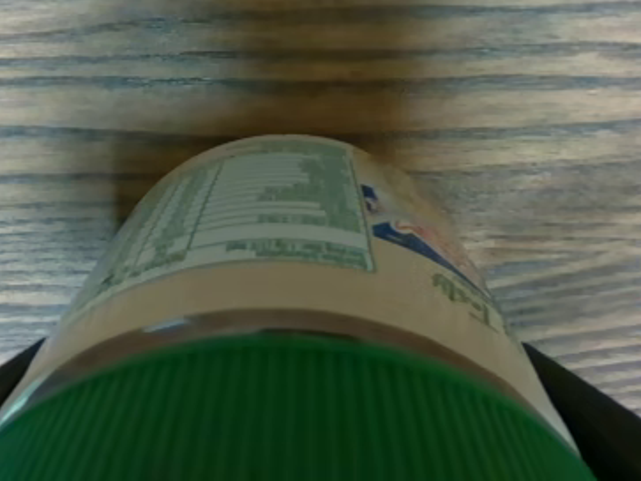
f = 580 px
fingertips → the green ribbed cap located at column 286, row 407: 0.045 m
